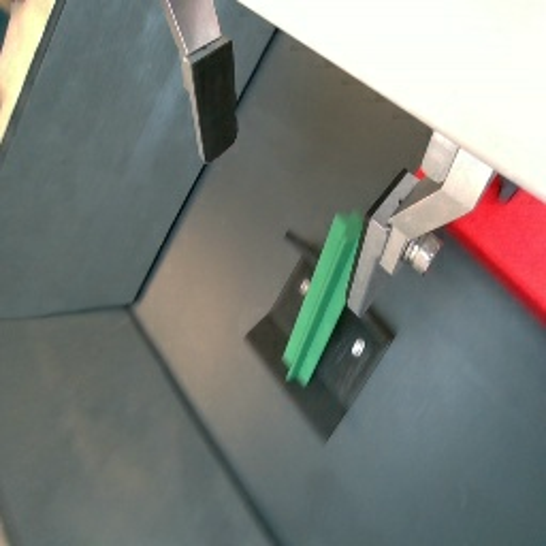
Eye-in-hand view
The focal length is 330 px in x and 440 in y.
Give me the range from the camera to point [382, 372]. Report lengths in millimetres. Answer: 345 millimeters
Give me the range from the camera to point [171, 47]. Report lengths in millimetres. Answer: 400 millimeters
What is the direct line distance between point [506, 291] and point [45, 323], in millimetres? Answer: 557 millimeters
